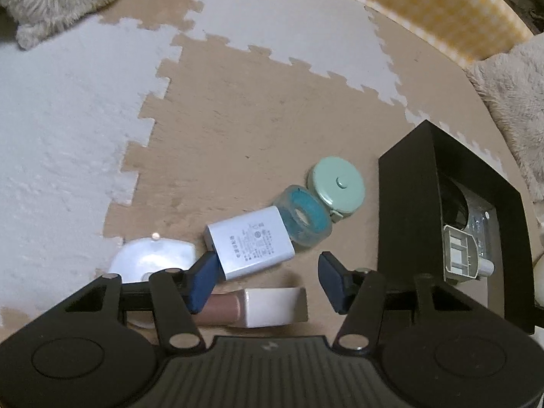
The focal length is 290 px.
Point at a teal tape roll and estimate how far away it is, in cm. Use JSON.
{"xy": [304, 218], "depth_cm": 18.6}
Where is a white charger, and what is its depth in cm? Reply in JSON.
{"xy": [251, 244], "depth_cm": 16.5}
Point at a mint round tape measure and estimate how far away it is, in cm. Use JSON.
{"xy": [337, 185], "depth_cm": 22.0}
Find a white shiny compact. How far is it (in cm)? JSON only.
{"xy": [153, 258], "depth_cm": 14.8}
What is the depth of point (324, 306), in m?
0.19
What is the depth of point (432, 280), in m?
0.09
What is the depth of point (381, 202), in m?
0.24
